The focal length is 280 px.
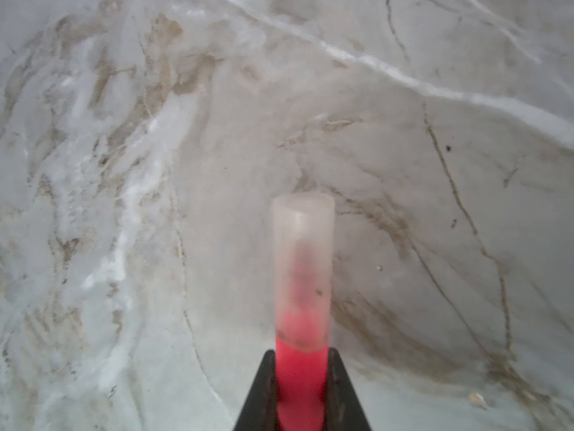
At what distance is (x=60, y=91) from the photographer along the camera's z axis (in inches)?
6.39

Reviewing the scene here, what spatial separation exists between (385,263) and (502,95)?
85mm

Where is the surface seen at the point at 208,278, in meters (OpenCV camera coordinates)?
(-0.037, 0.028, 0.134)

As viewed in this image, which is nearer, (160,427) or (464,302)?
(464,302)

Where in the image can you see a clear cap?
(302, 252)

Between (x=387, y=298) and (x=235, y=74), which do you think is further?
(x=235, y=74)

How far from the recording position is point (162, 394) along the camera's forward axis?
0.442ft

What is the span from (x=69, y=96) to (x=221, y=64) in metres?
0.09

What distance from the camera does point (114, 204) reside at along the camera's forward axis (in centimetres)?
14.9

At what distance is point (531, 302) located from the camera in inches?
4.14

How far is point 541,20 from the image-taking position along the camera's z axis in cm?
11.2

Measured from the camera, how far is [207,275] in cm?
13.5

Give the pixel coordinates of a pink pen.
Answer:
(301,388)

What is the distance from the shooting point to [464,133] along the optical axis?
4.51 inches

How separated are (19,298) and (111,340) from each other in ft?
0.20

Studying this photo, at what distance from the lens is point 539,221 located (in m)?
0.11

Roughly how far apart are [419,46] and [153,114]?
13.6 cm

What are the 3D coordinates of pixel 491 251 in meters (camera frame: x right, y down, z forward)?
(0.084, 0.014, 0.109)
